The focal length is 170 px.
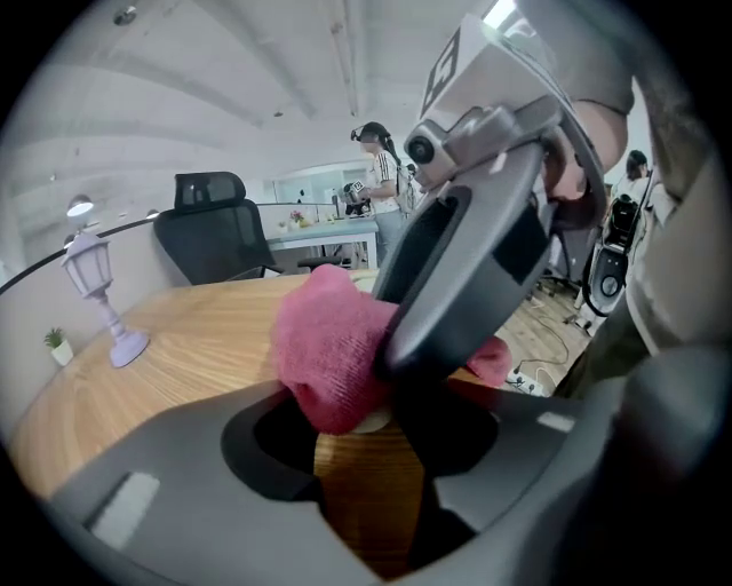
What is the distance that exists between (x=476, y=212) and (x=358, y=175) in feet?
17.175

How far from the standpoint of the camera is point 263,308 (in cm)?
23.5

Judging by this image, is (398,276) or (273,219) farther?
(273,219)

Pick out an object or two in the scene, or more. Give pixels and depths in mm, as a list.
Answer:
- cloth (332, 350): 70 mm

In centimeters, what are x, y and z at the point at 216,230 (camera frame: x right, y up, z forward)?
(-63.5, 26.5, 59.2)

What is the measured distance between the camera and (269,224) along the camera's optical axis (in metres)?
1.108

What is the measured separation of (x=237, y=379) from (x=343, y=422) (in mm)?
124

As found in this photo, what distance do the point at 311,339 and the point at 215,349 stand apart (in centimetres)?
17.7

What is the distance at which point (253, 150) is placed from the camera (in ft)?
11.385

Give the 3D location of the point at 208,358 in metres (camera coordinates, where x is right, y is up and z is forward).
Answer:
(-0.171, -0.075, 0.145)

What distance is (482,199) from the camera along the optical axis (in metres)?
0.062

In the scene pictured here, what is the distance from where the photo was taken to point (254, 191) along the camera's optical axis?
415.9 centimetres

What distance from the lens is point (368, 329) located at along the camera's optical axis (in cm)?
7.6

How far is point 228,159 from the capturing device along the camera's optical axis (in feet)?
11.271

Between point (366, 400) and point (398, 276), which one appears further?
point (398, 276)

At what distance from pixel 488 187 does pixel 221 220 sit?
92.7cm

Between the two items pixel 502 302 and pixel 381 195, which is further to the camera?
pixel 381 195

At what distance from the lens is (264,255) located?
82.8 centimetres
